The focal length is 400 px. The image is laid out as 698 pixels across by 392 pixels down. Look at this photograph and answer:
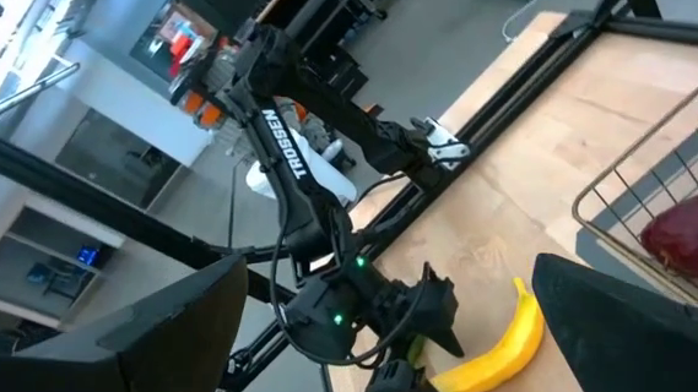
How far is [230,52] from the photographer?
2.728 meters

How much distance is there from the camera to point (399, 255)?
715 mm

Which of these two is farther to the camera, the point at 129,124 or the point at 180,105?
the point at 129,124

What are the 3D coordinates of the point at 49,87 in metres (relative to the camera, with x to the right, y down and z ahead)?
(-3.556, -1.290, 4.708)

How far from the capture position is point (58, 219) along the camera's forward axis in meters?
5.084

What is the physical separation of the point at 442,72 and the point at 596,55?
2158 millimetres

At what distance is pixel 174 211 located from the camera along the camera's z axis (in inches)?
217.06

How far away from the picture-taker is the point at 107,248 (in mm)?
5397

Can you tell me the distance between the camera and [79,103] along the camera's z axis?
16.130ft

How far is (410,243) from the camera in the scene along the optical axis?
712mm

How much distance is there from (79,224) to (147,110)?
1750 millimetres

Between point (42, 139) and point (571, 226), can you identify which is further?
point (42, 139)

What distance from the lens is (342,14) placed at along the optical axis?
411.0 cm

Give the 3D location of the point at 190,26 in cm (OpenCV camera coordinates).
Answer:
(-120.2, -129.0, 302.3)

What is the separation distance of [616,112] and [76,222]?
6.103 metres

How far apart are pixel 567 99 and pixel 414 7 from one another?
3545mm

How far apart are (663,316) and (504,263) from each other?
0.509 m

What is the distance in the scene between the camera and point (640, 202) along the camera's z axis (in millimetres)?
452

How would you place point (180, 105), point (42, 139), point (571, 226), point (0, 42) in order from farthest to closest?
point (42, 139)
point (0, 42)
point (180, 105)
point (571, 226)

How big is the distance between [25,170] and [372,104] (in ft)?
9.332

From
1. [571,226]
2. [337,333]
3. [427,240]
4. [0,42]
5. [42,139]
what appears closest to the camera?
[337,333]

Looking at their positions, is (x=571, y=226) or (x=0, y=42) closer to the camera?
(x=571, y=226)

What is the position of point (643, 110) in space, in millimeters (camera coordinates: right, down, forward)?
(386, -112, 515)
